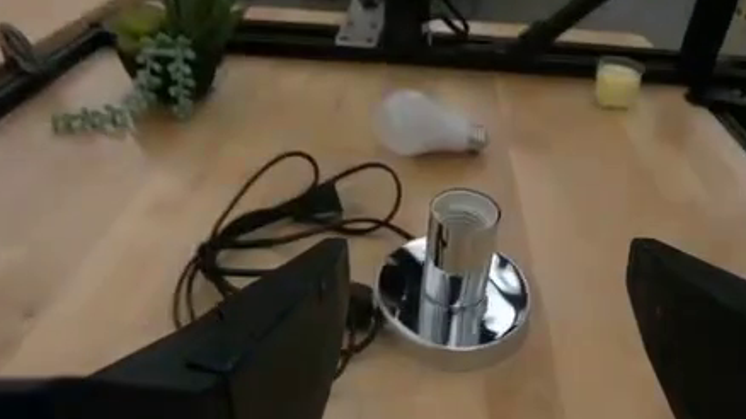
Consider two claims. First: the white lightbulb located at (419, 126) is farther from the lens than the round silvery metal disc. Second: the round silvery metal disc is farther from the lens than the white lightbulb. Which one is correct, the second claim or the first claim?
Answer:
the first claim
Rebuilding this photo as paper cutout layers, should the round silvery metal disc be placed behind the white lightbulb?
Answer:
no
